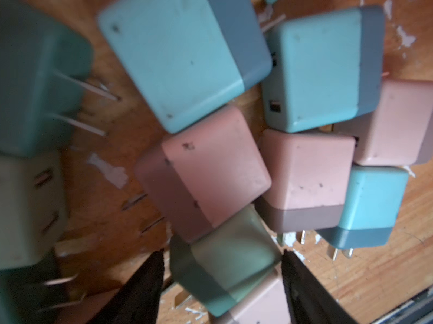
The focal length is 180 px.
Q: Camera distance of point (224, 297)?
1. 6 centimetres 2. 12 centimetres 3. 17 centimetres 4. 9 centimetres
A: 4. 9 centimetres
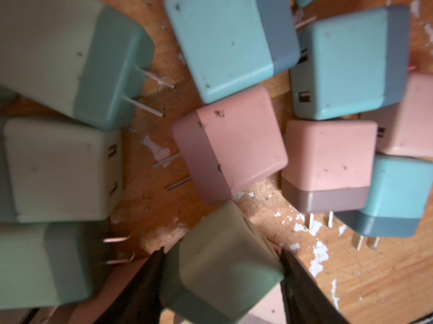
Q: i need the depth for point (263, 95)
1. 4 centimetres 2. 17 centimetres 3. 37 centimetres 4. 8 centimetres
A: 4. 8 centimetres
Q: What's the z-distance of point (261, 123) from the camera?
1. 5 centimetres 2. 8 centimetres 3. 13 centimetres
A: 2. 8 centimetres
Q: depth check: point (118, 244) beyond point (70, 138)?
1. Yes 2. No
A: 1. Yes
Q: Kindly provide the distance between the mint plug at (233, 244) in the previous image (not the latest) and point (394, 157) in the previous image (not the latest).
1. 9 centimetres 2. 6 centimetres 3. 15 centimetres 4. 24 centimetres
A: 1. 9 centimetres
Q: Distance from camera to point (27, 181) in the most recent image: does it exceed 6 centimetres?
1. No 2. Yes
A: 2. Yes
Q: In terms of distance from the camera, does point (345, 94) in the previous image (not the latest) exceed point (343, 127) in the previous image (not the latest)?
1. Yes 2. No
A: 2. No
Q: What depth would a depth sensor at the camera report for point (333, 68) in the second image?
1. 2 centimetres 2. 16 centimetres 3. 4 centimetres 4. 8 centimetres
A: 4. 8 centimetres
